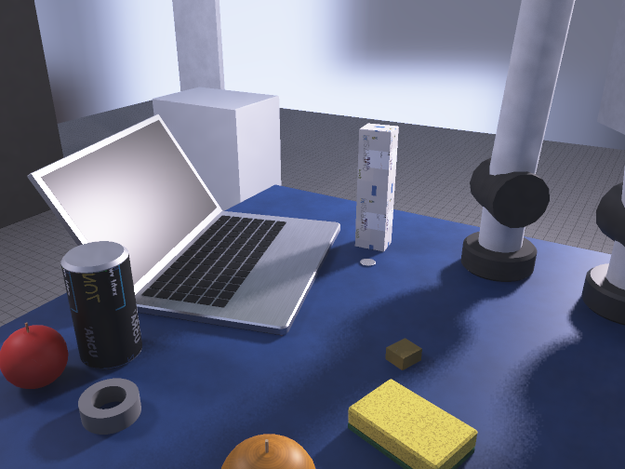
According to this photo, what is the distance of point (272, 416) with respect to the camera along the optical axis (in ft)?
1.736

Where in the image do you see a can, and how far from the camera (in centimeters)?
(102,303), 55.2 centimeters

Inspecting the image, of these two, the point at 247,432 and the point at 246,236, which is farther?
the point at 246,236

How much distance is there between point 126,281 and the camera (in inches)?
22.30

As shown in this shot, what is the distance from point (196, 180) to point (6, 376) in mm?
463

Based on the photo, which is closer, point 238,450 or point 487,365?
point 238,450

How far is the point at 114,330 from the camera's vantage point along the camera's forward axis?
569 mm

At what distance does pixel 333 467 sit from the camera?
0.476m

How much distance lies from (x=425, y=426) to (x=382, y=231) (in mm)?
379

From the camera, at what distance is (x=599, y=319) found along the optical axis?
683 millimetres

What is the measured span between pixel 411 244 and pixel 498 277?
5.86 inches

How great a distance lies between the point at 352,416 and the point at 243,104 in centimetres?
242.7

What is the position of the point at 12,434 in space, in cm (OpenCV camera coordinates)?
(-27.2, 18.1, 50.2)

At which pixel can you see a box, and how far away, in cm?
(376, 185), 80.5 cm

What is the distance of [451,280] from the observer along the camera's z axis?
0.765 meters

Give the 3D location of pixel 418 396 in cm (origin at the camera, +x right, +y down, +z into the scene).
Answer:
(9.5, 14.6, 52.1)

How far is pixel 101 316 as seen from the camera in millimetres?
557

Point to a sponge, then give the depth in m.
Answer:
(411, 429), 0.484 m

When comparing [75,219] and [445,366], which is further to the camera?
[75,219]

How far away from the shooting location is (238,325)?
25.76 inches
